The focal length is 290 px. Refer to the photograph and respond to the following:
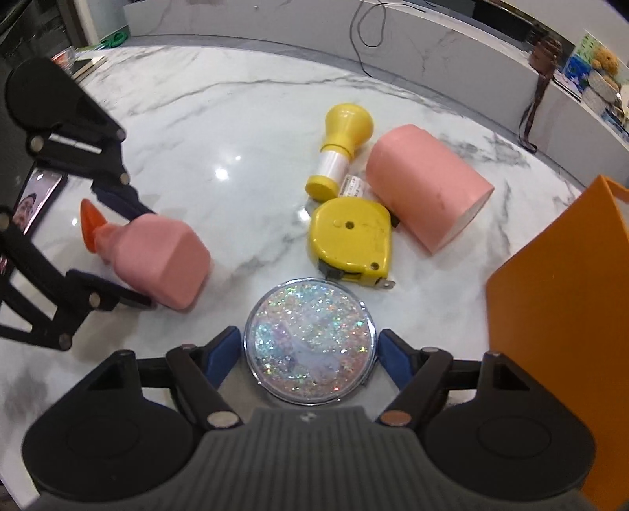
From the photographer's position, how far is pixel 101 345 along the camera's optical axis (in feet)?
0.513

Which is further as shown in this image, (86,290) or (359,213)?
(359,213)

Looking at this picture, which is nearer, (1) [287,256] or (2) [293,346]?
(2) [293,346]

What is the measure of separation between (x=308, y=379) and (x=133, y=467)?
0.113 meters

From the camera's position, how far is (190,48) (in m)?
0.339

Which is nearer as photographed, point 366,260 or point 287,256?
point 366,260

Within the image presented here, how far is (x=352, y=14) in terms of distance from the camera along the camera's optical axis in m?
0.858

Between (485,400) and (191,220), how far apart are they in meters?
0.201

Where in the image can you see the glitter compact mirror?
(311, 340)

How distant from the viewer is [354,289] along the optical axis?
6.99 inches

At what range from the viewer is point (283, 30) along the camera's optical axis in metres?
1.057

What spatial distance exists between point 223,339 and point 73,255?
0.173m

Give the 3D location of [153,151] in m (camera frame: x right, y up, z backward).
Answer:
(-0.144, 0.105, -0.230)

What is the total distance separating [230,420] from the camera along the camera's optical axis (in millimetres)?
53

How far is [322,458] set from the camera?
4.2 centimetres

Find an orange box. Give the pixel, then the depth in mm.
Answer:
(550, 315), 108 mm

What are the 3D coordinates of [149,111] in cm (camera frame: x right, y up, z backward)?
(-17.8, 17.2, -26.1)

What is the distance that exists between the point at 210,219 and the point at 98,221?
0.080m

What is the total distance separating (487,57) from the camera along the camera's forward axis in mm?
725
